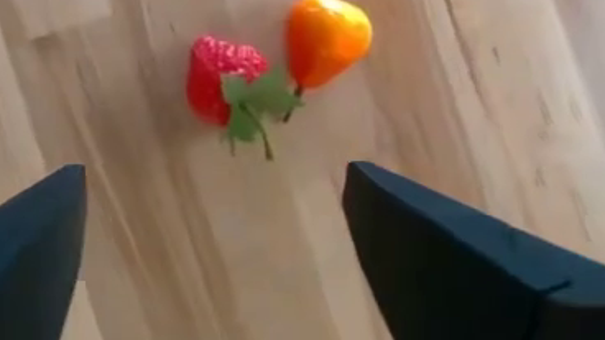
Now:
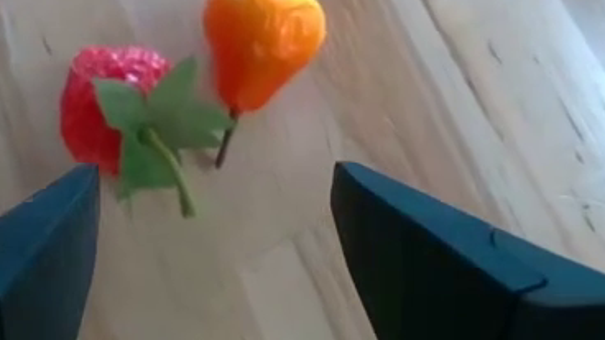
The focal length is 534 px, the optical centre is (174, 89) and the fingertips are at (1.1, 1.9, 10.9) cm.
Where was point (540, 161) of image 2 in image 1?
[513, 137]
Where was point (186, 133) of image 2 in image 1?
[272, 107]
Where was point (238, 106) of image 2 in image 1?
[304, 84]
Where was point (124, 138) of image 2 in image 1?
[232, 109]
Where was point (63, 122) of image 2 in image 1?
[189, 91]
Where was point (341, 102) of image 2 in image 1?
[375, 83]
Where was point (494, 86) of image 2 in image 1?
[490, 78]
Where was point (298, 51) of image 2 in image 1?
[350, 55]
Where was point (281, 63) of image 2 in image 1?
[338, 61]
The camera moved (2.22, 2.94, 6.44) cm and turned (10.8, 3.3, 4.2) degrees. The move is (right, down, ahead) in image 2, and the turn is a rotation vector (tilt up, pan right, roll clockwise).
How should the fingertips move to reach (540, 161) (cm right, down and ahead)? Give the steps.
Same point in image 1: (513, 137)
Lens distortion: small
Without the rotation = (513, 137) rotated by (-10.8, -3.3, -4.2) degrees = (487, 214)
Parallax in x = 487 - 540 = -53 px
Pixels from centre = 487 - 174 = 313 px
Depth = (focal length · move right - pixels from centre · move ahead) / parallax = (534 · 2.22 - 313 · 6.44) / (-53) = (1185.48 - 2015.72) / (-53) = -830.24 / (-53) = 15.7 cm
Right of the camera ≈ 10.9 cm
Down from the camera ≈ 2.2 cm
Offset = (right, down, depth) - fingertips = (10.9, 2.2, 15.7) - (1.1, 1.9, 10.9) = (9.8, 0.3, 4.8) cm
Is that point where the fingertips would close? no
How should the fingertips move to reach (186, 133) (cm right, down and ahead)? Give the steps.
Same point in image 1: (272, 107)
Lens distortion: small
Without the rotation = (272, 107) rotated by (-10.8, -3.3, -4.2) degrees = (247, 203)
Parallax in y = 203 - 133 = 70 px
Pixels from centre = 203 - 89 = 114 px
Depth = (focal length · move down - pixels from centre · move ahead) / parallax = (534 · 2.94 - 114 · 6.44) / 70 = (1569.96 - 734.16) / 70 = 835.8 / 70 = 11.9 cm
Right of the camera = (x - centre x) · depth / focal length = (186 - 174) · 11.9 / 534 = 0.3 cm
Down from the camera = (y - centre y) · depth / focal length = (133 - 89) · 11.9 / 534 = 1.0 cm
Offset = (right, down, depth) - fingertips = (0.3, 1.0, 11.9) - (1.1, 1.9, 10.9) = (-0.8, -0.9, 1.0) cm
Is that point where the fingertips would close? maybe
